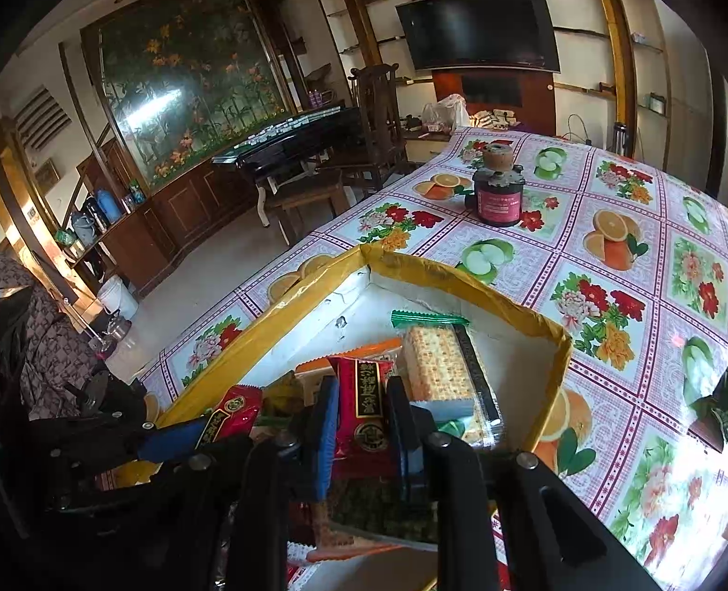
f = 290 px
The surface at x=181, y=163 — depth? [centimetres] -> 214.7 cm or so.
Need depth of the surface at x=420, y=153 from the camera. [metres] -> 2.142 m, roughly.
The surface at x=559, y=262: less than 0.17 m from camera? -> no
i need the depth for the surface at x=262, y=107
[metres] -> Looks like 2.486 m.
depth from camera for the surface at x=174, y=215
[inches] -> Depth: 87.3 in.
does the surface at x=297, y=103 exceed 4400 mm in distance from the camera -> no
